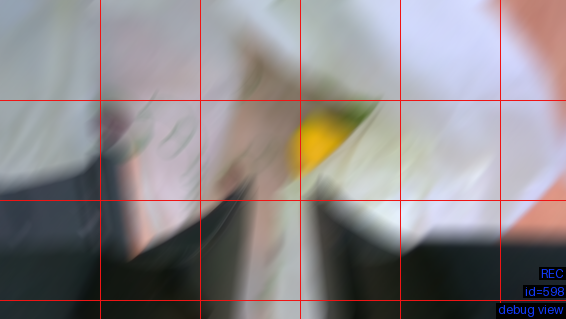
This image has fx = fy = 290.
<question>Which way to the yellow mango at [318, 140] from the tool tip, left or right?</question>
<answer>Right</answer>
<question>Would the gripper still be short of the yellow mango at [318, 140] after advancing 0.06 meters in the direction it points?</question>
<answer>Yes</answer>
